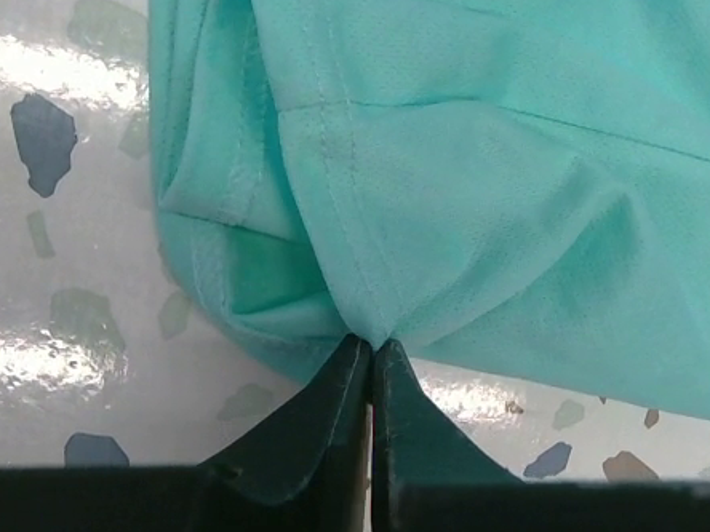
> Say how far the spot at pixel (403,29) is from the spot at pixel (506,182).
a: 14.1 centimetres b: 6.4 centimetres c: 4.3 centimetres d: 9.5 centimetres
c: 4.3 centimetres
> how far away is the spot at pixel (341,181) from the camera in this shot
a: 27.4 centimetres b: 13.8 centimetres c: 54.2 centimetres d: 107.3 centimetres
b: 13.8 centimetres
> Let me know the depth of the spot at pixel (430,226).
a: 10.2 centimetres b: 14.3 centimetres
b: 14.3 centimetres
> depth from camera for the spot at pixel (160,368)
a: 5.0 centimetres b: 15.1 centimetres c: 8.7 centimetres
b: 15.1 centimetres
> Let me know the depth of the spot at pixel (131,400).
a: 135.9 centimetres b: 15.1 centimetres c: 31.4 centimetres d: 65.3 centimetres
b: 15.1 centimetres
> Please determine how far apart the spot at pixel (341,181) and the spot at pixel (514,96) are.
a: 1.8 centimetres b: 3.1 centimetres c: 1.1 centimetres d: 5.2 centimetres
d: 5.2 centimetres
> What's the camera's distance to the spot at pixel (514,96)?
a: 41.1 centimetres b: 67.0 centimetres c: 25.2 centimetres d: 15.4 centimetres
d: 15.4 centimetres
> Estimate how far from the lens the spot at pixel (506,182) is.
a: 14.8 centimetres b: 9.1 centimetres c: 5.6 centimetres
a: 14.8 centimetres
